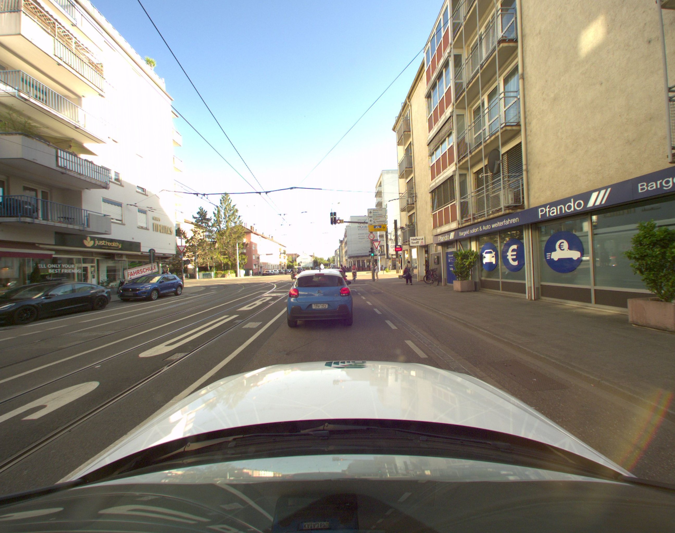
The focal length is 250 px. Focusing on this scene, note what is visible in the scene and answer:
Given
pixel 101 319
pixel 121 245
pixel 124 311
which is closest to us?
pixel 101 319

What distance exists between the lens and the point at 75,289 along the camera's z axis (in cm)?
1110

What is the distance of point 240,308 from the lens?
9.98 m

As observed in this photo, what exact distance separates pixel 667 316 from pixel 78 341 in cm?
1180

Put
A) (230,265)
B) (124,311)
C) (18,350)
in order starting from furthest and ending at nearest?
(230,265) → (124,311) → (18,350)

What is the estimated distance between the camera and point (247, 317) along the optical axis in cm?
801

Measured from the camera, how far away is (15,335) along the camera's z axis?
280 inches

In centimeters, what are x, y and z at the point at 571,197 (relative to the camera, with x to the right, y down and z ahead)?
(574, -166, 632)

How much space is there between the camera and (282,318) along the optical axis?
25.0 ft

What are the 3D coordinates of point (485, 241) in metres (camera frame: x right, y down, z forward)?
(6.45, -1.06, 11.36)

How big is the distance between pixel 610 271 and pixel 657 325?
2.03 m

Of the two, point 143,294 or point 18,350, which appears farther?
point 143,294

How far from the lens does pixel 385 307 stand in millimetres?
9493

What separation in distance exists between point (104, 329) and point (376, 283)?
615 inches

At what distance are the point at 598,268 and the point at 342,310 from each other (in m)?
6.49

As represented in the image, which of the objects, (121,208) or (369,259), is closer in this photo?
(121,208)

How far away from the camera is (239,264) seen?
6196 centimetres

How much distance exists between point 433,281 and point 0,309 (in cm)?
1916

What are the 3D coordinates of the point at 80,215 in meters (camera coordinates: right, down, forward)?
(-15.84, -2.97, 15.31)

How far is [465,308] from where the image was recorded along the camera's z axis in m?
7.72

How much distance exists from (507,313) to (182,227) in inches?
2902

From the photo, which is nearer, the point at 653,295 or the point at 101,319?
the point at 653,295

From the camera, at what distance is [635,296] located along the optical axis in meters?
5.55
